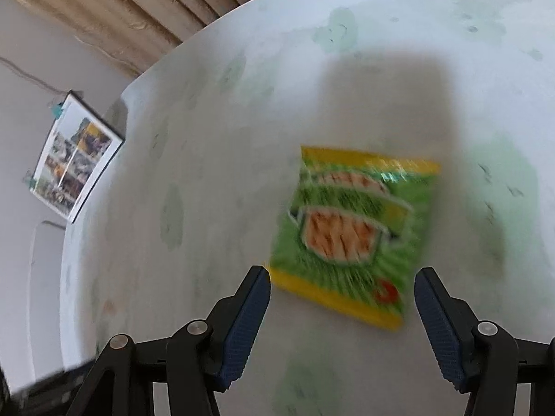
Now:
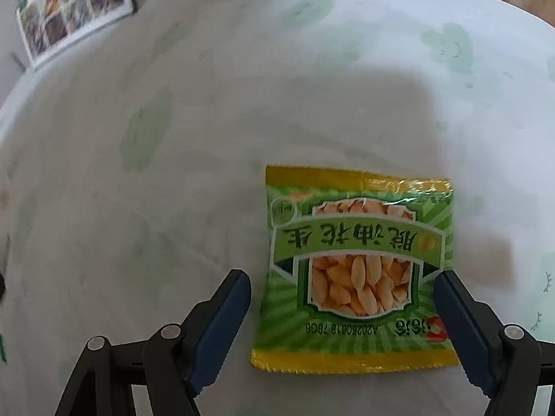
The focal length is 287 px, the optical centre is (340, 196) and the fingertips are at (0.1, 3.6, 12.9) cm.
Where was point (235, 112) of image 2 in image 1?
[216, 175]
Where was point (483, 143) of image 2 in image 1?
[384, 92]
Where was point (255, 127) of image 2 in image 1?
[230, 177]
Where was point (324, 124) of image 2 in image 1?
[268, 151]
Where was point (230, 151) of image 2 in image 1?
[222, 201]
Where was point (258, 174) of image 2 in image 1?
[242, 206]
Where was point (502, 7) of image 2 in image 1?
out of view
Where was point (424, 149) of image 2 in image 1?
[338, 126]
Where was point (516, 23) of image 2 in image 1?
out of view
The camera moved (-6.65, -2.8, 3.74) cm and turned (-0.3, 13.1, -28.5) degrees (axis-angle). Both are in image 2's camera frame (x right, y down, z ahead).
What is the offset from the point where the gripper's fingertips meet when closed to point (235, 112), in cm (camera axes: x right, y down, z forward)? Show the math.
Match in image 1: (216, 175)
Lens distortion: small
Without the rotation = (216, 175) rotated by (0.3, -13.1, 28.5) degrees = (161, 89)
Parallax in x = 161 - 235 = -74 px
Pixels from centre = 161 - 340 = -179 px
Depth = (focal length * move right - pixels from centre * move ahead) / parallax = (287 * (-6.65) - (-179) * 3.74) / (-74) = (-1908.55 - (-669.46)) / (-74) = -1239.09 / (-74) = 16.7 cm
Right of the camera ≈ -6.7 cm
Down from the camera ≈ -5.3 cm
Offset = (right, down, depth) - fingertips = (-6.7, -5.3, 16.7) - (0.1, 3.6, 12.9) = (-6.8, -8.9, 3.8) cm
Between the fingers? no
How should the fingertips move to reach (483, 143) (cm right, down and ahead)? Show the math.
Match in image 1: (384, 92)
Lens distortion: too large to triangulate
Estimated depth ≈ 15.2 cm
Right of the camera ≈ 8.5 cm
Down from the camera ≈ -3.1 cm
Offset = (right, down, depth) - fingertips = (8.5, -3.1, 15.2) - (0.1, 3.6, 12.9) = (8.4, -6.7, 2.3) cm
Between the fingers? no
